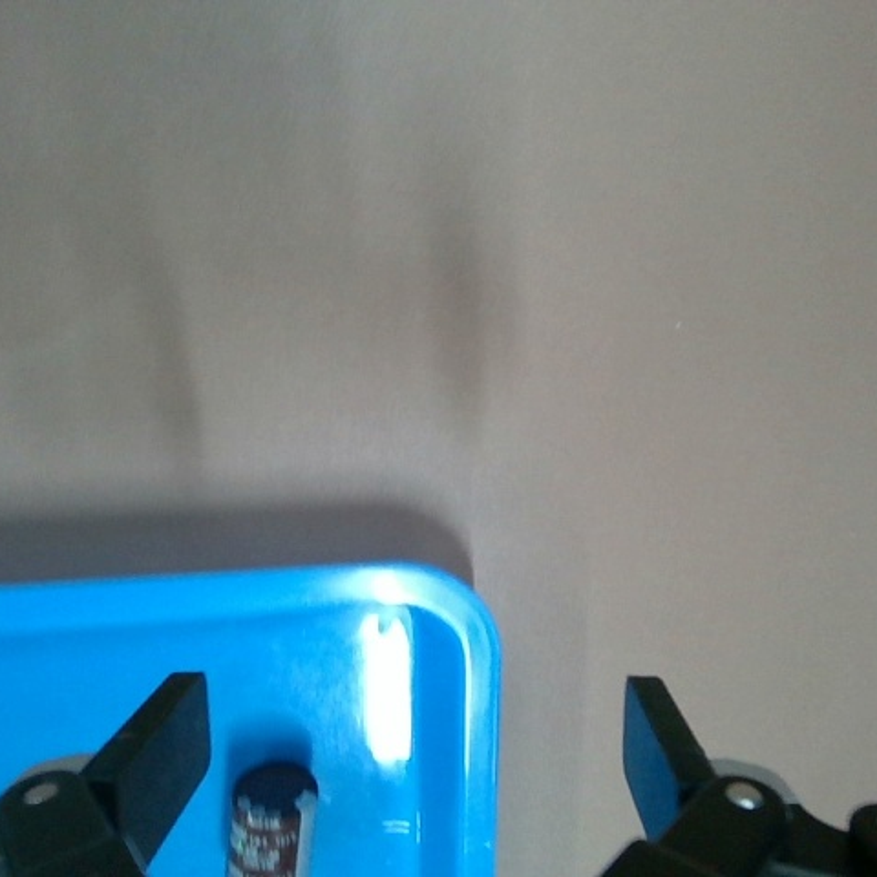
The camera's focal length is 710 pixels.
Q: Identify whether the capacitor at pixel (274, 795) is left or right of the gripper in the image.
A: left
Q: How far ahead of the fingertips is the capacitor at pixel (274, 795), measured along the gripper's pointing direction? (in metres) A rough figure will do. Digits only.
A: 0.07
